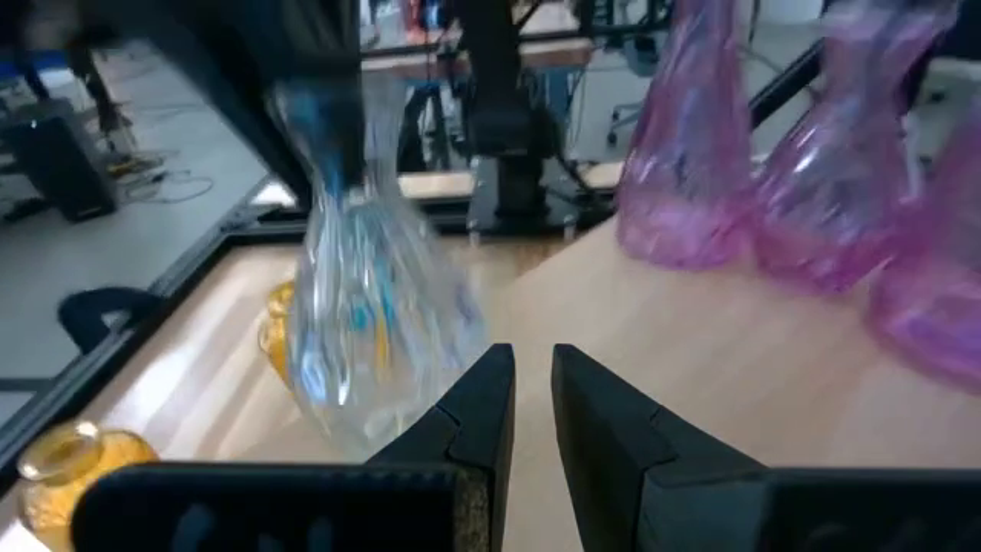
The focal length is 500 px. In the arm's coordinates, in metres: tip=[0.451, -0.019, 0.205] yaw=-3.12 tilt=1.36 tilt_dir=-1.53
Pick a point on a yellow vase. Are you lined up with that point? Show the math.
Yellow vase: at (77, 453)
Spot straight below the gripper: (553, 546)
Offset right in the image ≈ -0.244 m
Offset up in the image ≈ 0.089 m
Image right, in the arm's axes = (cos(yaw), sin(yaw)) = (cos(-3.12), sin(-3.12)) = (-1.000, -0.022)
Image up, in the arm's axes = (-sin(yaw), cos(yaw)) = (0.022, -1.000)
Move = offset right × image right + offset up × image up = -0.244 × (-1.000, -0.022) + 0.089 × (0.022, -1.000) = (0.246, -0.084) m
Goal = tip + move = (0.451, -0.019) + (0.246, -0.084) = (0.697, -0.103) m
Distance to move = √(0.246² + (-0.084)²) = 0.260 m
Lined up (within 0.02 m)? 0.260 ≥ 0.02, so no
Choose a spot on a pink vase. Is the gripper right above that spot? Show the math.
Pink vase: at (685, 166)
Spot straight below the gripper: (553, 546)
Offset right in the image ≈ 0.079 m
Offset up in the image ≈ 0.141 m
Image right, in the arm's axes = (cos(yaw), sin(yaw)) = (cos(-3.12), sin(-3.12)) = (-1.000, -0.022)
Image up, in the arm's axes = (-sin(yaw), cos(yaw)) = (0.022, -1.000)
Move = offset right × image right + offset up × image up = 0.079 × (-1.000, -0.022) + 0.141 × (0.022, -1.000) = (-0.076, -0.143) m
Goal = tip + move = (0.451, -0.019) + (-0.076, -0.143) = (0.375, -0.162) m
Distance to move = √((-0.076)² + (-0.143)²) = 0.162 m
Lined up (within 0.02 m)? 0.162 ≥ 0.02, so no
